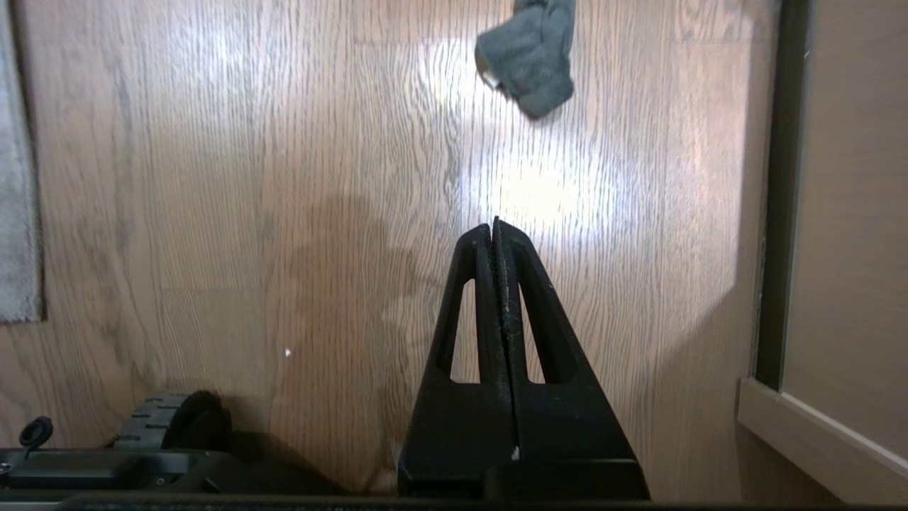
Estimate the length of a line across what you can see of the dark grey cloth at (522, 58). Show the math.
Real size ≈ 10.5 cm
Opposite edges: (476, 57), (568, 59)
Size in the image = √((568 - 476)² + (59 - 57)²) = 92 px
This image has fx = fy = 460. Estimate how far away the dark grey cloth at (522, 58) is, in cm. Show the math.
Depth = focal length · real size / size in the image = 460 · 10.5 / 92 = 52.5 cm
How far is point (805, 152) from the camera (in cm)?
50.3
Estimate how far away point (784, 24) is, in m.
0.535
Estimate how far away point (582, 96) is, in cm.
56.1
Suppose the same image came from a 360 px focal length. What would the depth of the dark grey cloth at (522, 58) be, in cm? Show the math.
Depth = focal length · real size / size in the image = 360 · 10.5 / 92 = 41.1 cm
